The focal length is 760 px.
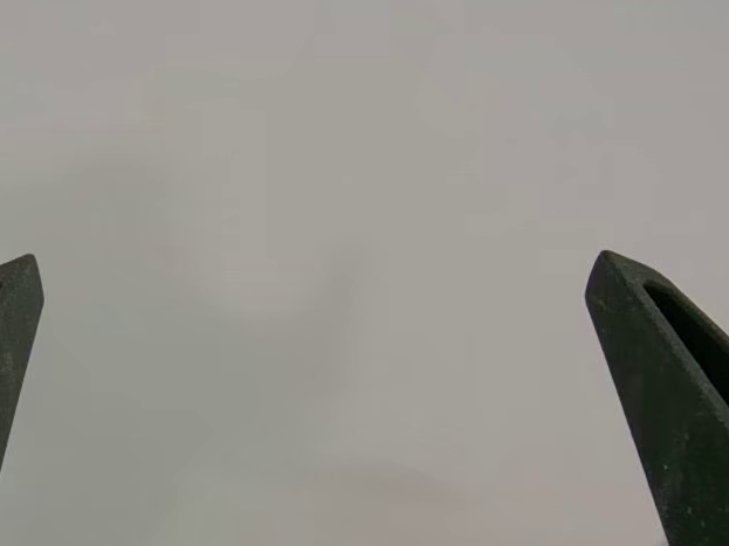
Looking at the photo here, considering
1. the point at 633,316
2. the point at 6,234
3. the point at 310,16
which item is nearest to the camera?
the point at 633,316

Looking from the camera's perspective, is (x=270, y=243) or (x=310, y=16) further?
(x=270, y=243)

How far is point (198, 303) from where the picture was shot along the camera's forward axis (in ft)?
0.872

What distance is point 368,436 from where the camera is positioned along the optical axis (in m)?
0.287

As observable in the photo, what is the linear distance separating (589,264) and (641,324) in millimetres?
153

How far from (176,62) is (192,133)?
0.074 feet

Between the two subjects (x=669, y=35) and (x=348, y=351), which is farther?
(x=348, y=351)

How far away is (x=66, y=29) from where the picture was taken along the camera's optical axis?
0.752 ft

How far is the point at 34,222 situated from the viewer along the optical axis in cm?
25.4

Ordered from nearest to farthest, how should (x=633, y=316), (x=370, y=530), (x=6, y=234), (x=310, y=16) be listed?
(x=633, y=316) < (x=310, y=16) < (x=6, y=234) < (x=370, y=530)

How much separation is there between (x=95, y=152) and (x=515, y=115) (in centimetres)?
13.4

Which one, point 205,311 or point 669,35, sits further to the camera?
point 205,311

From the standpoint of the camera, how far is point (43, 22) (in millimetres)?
229

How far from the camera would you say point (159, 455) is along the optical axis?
29.3 cm

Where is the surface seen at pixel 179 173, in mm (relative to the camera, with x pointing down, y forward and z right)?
(-33, 247, -62)

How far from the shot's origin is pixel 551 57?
0.767ft

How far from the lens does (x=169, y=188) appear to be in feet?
0.817

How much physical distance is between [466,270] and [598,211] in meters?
0.044

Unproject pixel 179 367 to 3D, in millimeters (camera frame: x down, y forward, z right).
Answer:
(35, 276, -69)

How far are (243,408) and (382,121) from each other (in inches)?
4.65

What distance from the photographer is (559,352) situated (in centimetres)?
27.1

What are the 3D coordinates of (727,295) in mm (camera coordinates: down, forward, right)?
(8, 263, 114)
